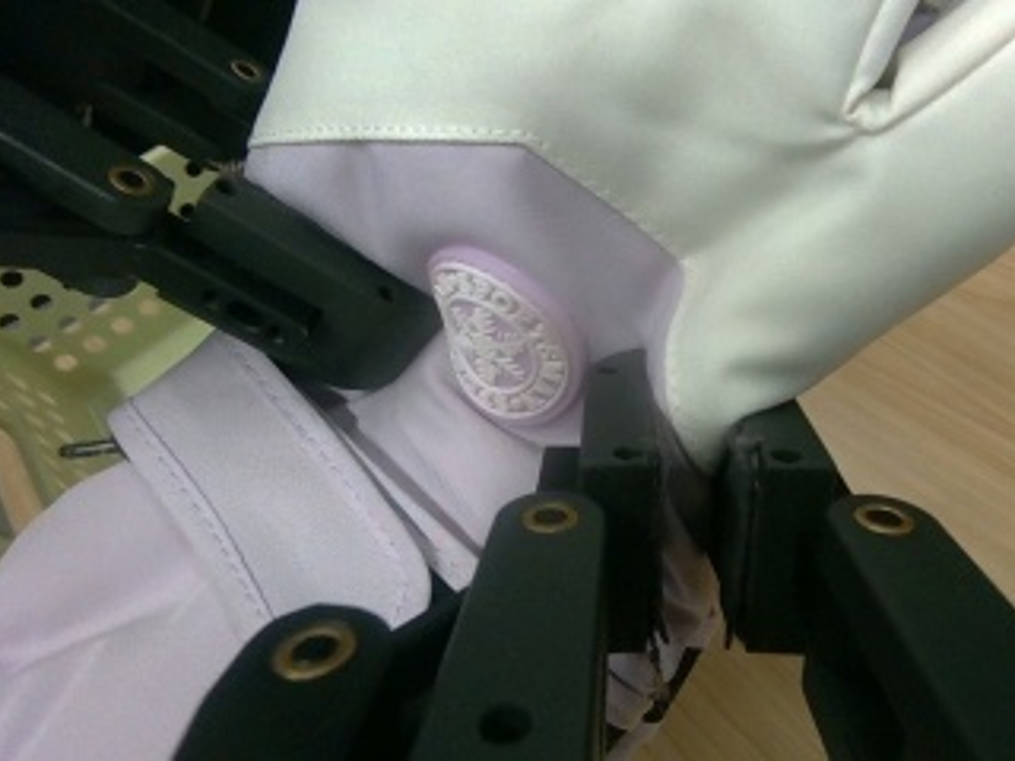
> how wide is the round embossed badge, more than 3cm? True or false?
False.
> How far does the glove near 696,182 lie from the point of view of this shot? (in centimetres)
About 8.3cm.
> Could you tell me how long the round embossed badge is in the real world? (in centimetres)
About 2.4cm.
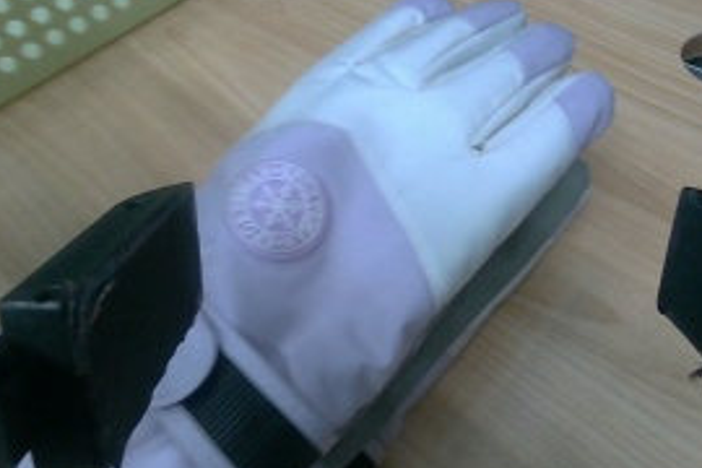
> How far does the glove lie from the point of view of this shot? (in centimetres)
About 16.5cm.
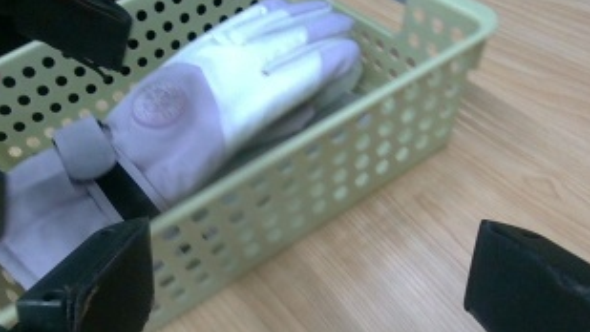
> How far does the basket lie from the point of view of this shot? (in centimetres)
About 20.1cm.
